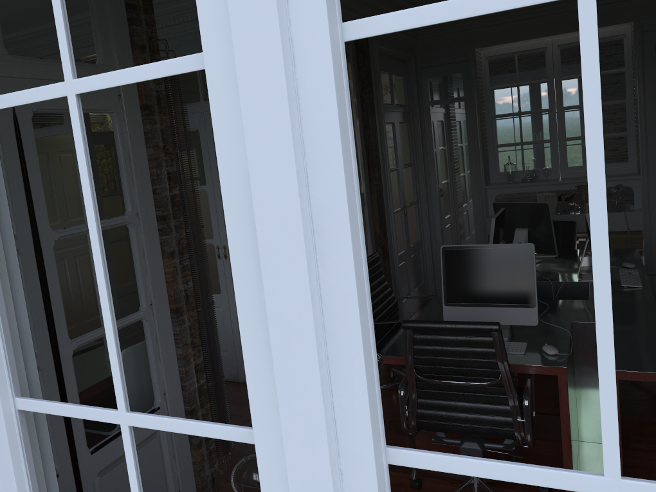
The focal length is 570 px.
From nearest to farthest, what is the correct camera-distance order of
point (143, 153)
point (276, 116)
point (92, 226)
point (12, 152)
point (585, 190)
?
point (276, 116)
point (92, 226)
point (12, 152)
point (143, 153)
point (585, 190)

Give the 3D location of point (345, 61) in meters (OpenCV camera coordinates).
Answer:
(0.02, -0.22, 0.68)

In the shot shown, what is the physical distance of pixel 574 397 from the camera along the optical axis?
303 centimetres

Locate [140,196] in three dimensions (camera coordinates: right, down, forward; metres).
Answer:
(-0.84, -0.22, 2.53)

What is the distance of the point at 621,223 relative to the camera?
18.5 ft

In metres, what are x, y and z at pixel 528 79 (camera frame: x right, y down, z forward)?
(2.16, -1.79, 6.03)

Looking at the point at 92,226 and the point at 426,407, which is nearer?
the point at 92,226

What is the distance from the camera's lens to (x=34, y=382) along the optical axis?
1218 mm

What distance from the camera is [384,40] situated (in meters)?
5.24

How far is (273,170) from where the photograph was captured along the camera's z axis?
711 millimetres

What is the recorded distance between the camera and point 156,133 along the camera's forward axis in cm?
261

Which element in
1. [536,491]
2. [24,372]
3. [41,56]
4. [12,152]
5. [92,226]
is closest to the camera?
[92,226]

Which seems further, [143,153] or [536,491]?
[536,491]

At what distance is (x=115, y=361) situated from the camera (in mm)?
953

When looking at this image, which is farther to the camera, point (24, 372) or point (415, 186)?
point (415, 186)

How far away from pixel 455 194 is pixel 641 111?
9.09ft

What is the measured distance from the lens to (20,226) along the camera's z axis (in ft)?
6.63

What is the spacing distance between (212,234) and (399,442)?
2.12 metres

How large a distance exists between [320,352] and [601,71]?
238 inches

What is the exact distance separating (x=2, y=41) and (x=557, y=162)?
5.46m

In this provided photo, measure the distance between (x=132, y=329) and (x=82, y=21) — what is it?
2.99 m

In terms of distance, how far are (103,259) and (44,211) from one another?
4.51 feet

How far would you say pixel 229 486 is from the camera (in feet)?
10.7
